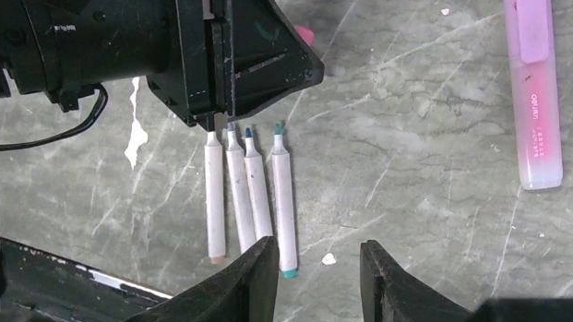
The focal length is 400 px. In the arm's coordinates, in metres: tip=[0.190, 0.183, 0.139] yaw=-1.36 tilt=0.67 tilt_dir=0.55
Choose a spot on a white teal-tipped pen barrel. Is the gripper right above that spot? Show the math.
White teal-tipped pen barrel: at (280, 156)
Where the gripper would land: (376, 180)
Offset right in the image: about -0.066 m
Offset up in the image: about 0.015 m
Image right, in the arm's axes = (cos(yaw), sin(yaw)) = (cos(-1.36), sin(-1.36)) = (0.209, -0.978)
Image up, in the arm's axes = (-sin(yaw), cos(yaw)) = (0.978, 0.209)
Move = offset right * image right + offset up * image up = -0.066 * (0.209, -0.978) + 0.015 * (0.978, 0.209) = (0.001, 0.068) m
Goal = tip + move = (0.190, 0.183) + (0.001, 0.068) = (0.191, 0.251) m
Length of the move = sqrt(0.001^2 + 0.068^2) = 0.068 m
Lined up (within 0.02 m)? 0.068 >= 0.02, so no
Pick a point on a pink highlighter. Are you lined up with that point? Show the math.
Pink highlighter: at (543, 172)
Where the gripper would land: (376, 180)
Offset right in the image: about 0.101 m
Offset up in the image: about 0.013 m
Image right, in the arm's axes = (cos(yaw), sin(yaw)) = (cos(-1.36), sin(-1.36)) = (0.209, -0.978)
Image up, in the arm's axes = (-sin(yaw), cos(yaw)) = (0.978, 0.209)
Move = offset right * image right + offset up * image up = 0.101 * (0.209, -0.978) + 0.013 * (0.978, 0.209) = (0.034, -0.096) m
Goal = tip + move = (0.190, 0.183) + (0.034, -0.096) = (0.224, 0.087) m
Length of the move = sqrt(0.034^2 + (-0.096)^2) = 0.102 m
Lined up (within 0.02 m)? 0.102 >= 0.02, so no
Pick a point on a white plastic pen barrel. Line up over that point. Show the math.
White plastic pen barrel: at (214, 167)
Where the gripper would land: (376, 180)
Offset right in the image: about -0.117 m
Offset up in the image: about 0.006 m
Image right, in the arm's axes = (cos(yaw), sin(yaw)) = (cos(-1.36), sin(-1.36)) = (0.209, -0.978)
Image up, in the arm's axes = (-sin(yaw), cos(yaw)) = (0.978, 0.209)
Move = offset right * image right + offset up * image up = -0.117 * (0.209, -0.978) + 0.006 * (0.978, 0.209) = (-0.019, 0.116) m
Goal = tip + move = (0.190, 0.183) + (-0.019, 0.116) = (0.171, 0.299) m
Length of the move = sqrt((-0.019)^2 + 0.116^2) = 0.118 m
Lined up before moving (within 0.02 m)? 0.118 >= 0.02, so no
